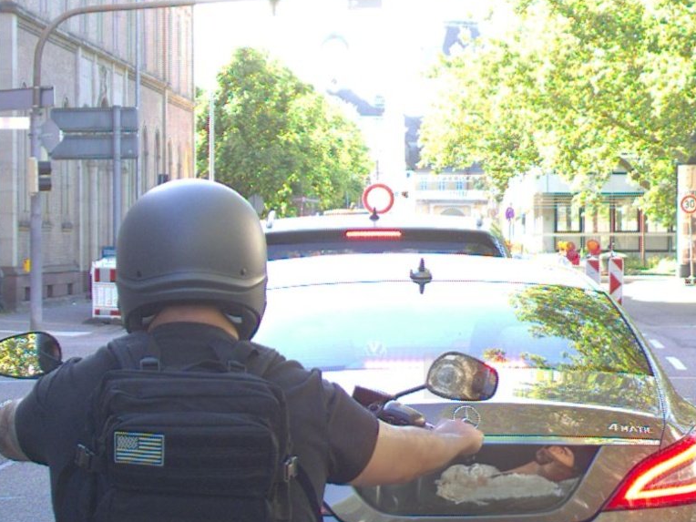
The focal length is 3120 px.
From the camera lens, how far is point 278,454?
487 centimetres

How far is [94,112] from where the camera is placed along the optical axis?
65.1m

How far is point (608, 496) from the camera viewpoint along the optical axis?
918 centimetres

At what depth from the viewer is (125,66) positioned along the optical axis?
7429 centimetres

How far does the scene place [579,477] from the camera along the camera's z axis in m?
9.05

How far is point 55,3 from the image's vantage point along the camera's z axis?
63.7 m

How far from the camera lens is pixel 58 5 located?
64.0 metres

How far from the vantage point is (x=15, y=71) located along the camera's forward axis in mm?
59953

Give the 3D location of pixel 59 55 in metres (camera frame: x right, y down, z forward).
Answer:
(-5.87, -4.17, 63.98)

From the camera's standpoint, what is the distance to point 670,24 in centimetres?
7555

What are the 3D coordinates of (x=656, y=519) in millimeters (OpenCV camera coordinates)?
(924, 770, 9329)
